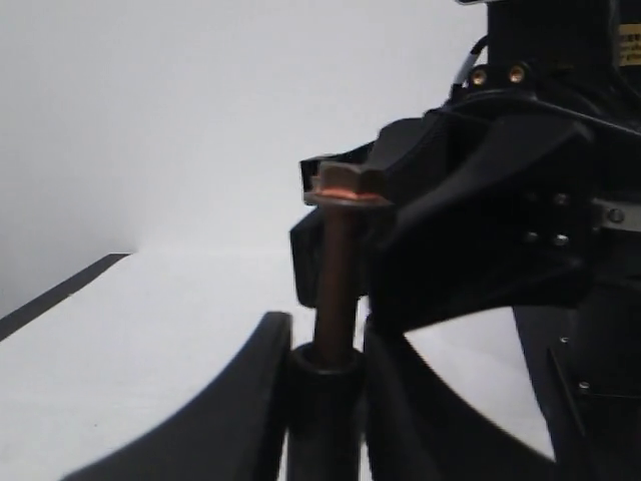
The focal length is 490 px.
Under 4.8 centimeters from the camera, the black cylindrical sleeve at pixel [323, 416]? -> Nope
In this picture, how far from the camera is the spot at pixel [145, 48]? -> 71.7 centimeters
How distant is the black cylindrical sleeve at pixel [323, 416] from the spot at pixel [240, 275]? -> 63.2 centimeters
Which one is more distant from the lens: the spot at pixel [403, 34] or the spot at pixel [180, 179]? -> The spot at pixel [180, 179]
